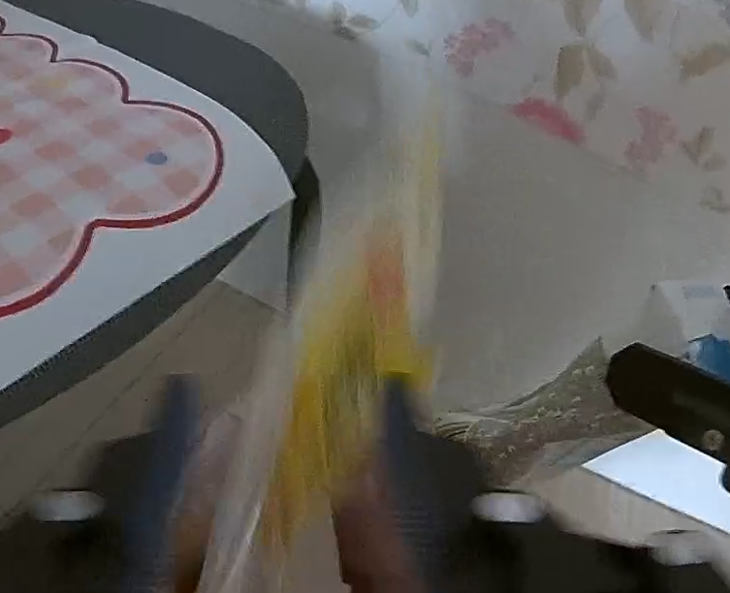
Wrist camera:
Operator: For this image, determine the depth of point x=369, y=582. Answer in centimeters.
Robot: The depth of point x=369, y=582 is 48.3 centimeters.
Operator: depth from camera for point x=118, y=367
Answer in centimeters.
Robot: In this image, the depth of point x=118, y=367 is roughly 71.0 centimeters.
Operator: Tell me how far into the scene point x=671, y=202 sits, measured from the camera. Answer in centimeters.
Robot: Point x=671, y=202 sits 53.8 centimeters from the camera.
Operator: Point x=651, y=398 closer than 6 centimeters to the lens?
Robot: No
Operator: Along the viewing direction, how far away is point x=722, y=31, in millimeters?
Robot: Point x=722, y=31 appears at a camera distance of 423 millimeters.
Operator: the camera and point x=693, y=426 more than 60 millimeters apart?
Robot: Yes
